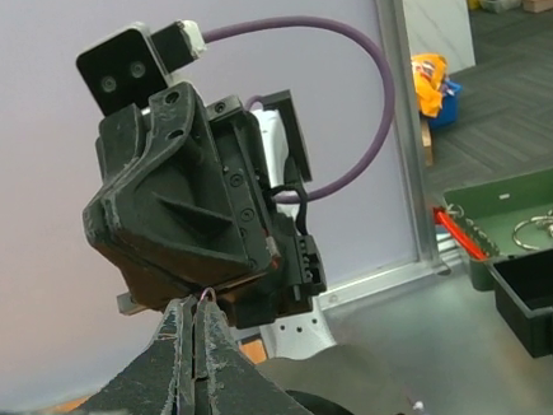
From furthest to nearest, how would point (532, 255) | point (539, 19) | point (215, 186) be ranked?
point (539, 19)
point (532, 255)
point (215, 186)

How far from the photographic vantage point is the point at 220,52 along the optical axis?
29.17 inches

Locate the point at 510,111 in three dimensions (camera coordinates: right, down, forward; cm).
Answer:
(128.7, -52.9, 333.2)

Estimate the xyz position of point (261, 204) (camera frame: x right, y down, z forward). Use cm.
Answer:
(-0.8, -0.1, 26.0)

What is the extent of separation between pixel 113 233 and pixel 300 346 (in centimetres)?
42.7

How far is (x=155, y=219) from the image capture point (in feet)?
0.648

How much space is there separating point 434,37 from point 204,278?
4.094m

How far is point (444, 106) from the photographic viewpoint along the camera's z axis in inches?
131.46

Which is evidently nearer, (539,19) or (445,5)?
(445,5)

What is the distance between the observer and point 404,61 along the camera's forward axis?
2.569 ft

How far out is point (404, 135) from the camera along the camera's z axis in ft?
2.744

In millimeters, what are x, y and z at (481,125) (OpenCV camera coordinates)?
(1115, -447, 3277)

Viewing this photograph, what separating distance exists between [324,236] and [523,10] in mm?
4753

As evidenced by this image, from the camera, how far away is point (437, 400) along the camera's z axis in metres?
0.688

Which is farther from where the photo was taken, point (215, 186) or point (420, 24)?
point (420, 24)

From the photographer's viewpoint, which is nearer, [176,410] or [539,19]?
[176,410]

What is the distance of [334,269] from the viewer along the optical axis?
36.26 inches

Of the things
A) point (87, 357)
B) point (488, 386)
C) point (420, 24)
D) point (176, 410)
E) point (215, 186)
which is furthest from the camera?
point (420, 24)

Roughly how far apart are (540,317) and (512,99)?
3064 mm

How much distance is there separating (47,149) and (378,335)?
540 mm

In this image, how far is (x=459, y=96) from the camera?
12.232 ft

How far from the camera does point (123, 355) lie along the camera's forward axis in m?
0.902
